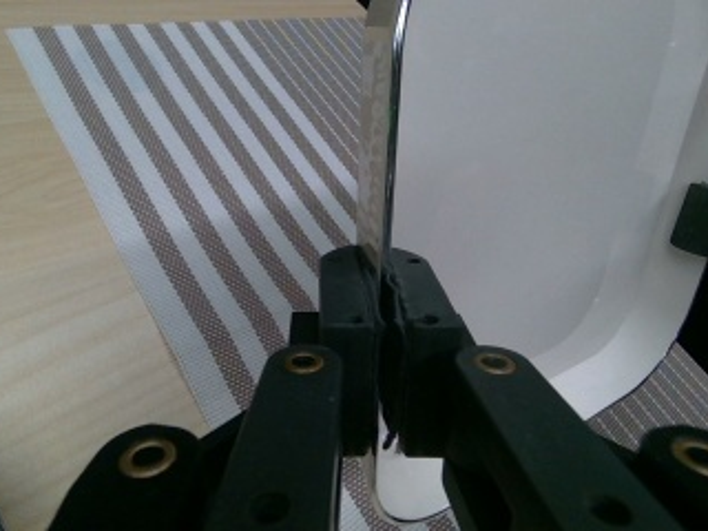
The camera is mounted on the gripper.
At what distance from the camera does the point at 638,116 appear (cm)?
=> About 17.1 centimeters
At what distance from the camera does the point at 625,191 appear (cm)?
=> About 18.1 centimeters
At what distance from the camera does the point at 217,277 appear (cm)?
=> About 22.9 centimeters
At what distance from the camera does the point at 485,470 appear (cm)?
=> About 6.5 centimeters
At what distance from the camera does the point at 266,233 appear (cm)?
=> About 25.6 centimeters
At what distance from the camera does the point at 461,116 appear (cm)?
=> About 12.5 centimeters
